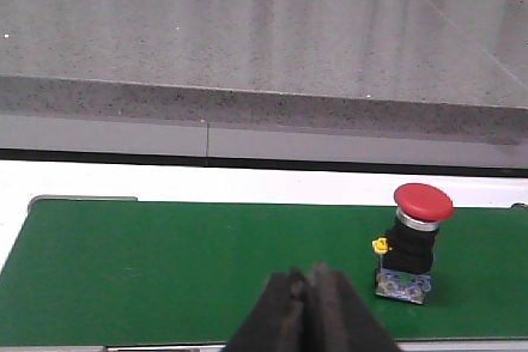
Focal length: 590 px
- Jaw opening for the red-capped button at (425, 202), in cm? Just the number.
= 3.6
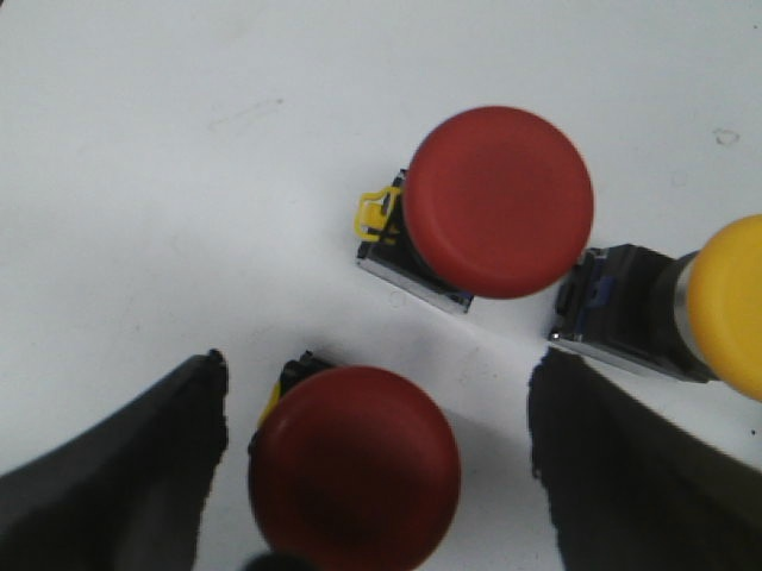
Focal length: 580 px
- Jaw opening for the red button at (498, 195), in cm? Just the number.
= 3.7
